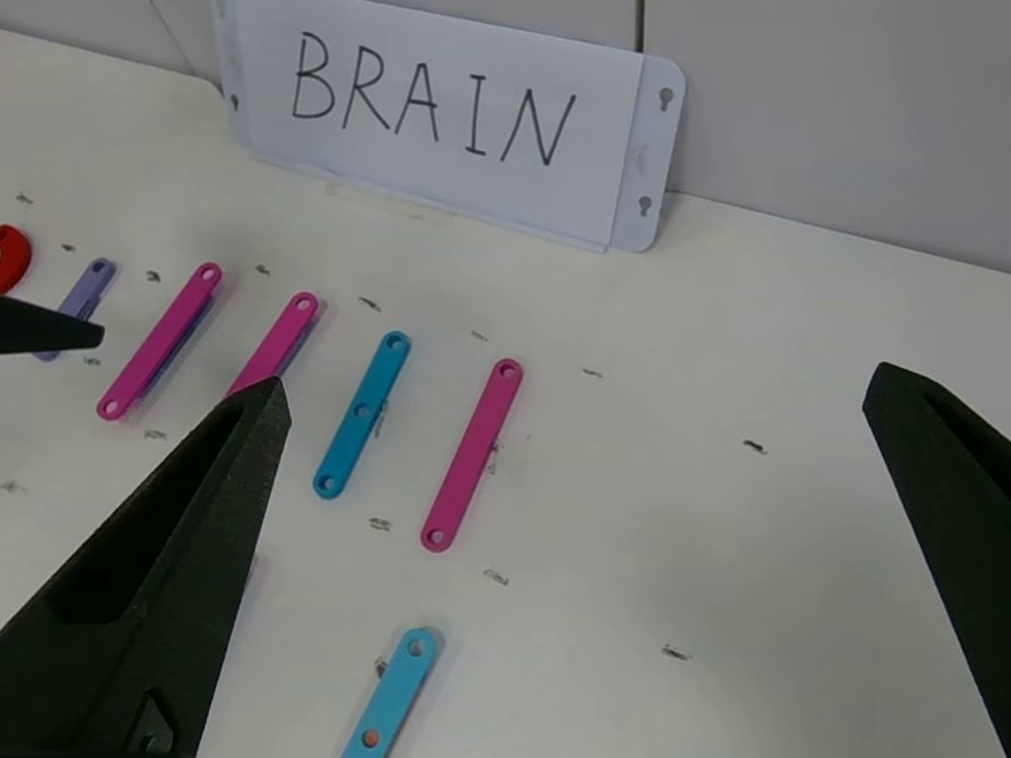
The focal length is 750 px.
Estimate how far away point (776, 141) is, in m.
0.45
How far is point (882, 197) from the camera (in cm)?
45.7
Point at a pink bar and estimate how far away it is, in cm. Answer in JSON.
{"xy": [464, 471], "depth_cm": 44.5}
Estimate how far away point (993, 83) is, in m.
0.37
